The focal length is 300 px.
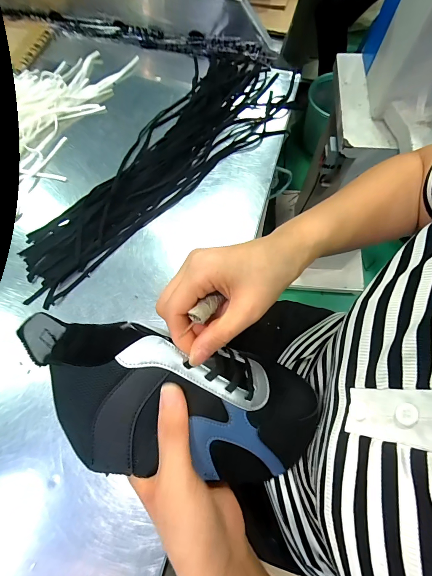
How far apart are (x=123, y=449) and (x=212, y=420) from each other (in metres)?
0.07

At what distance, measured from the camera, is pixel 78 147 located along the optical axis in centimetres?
48.7

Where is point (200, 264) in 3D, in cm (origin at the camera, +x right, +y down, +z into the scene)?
(-1.1, -1.7, 21.1)

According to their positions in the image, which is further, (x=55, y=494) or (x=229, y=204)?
(x=229, y=204)

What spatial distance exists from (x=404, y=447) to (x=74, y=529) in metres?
0.34

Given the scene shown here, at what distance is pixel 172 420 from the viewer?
0.20 metres

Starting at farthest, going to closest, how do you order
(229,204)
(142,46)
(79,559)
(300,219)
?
(142,46) > (229,204) > (79,559) > (300,219)

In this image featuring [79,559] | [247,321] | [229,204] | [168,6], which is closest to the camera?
[247,321]

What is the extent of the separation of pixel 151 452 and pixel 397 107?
2.434ft

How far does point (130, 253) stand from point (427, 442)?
14.71 inches

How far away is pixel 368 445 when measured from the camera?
0.562ft

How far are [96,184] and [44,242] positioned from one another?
116 millimetres

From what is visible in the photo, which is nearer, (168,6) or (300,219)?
(300,219)

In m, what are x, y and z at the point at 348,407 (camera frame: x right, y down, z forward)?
(0.086, 0.078, 0.192)

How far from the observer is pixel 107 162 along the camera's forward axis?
1.525 feet

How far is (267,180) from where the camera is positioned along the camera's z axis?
448mm

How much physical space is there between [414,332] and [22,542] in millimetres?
424

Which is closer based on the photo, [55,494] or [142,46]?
[55,494]

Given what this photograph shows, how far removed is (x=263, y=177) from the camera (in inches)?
17.80

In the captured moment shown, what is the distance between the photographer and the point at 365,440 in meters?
0.17

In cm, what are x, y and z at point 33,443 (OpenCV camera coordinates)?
(-21.4, 18.3, 34.8)

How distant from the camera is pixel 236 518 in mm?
217

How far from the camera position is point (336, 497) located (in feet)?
0.57
